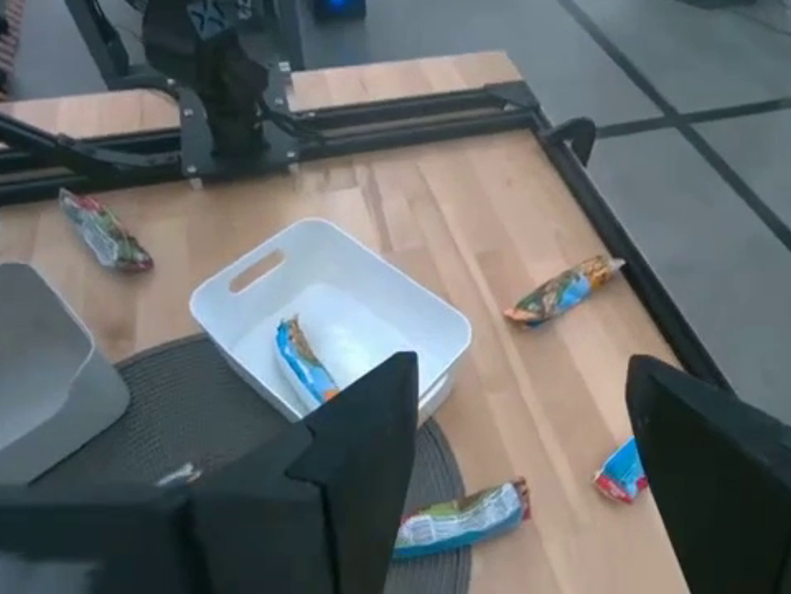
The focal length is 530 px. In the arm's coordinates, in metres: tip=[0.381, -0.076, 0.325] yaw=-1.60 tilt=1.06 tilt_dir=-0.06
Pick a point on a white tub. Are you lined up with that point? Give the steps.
White tub: pixel (427, 322)
Spot straight below the gripper: below the picture
Error right in the picture ≈ -0.035 m
Error up in the picture ≈ 0.222 m
Picture right, in the arm's axes = (cos(yaw), sin(yaw)) = (cos(-1.60), sin(-1.60)) = (-0.029, -1.000)
Picture up, in the arm's axes = (-sin(yaw), cos(yaw)) = (1.000, -0.029)
Move = error right × picture right + error up × picture up = -0.035 × (-0.029, -1.000) + 0.222 × (1.000, -0.029) = (0.223, 0.029) m
Target = tip + move = (0.381, -0.076) + (0.223, 0.029) = (0.604, -0.047) m
Length of the move = √(0.223² + 0.029²) = 0.225 m
Lined up (within 0.02 m)? 0.225 ≥ 0.02, so no
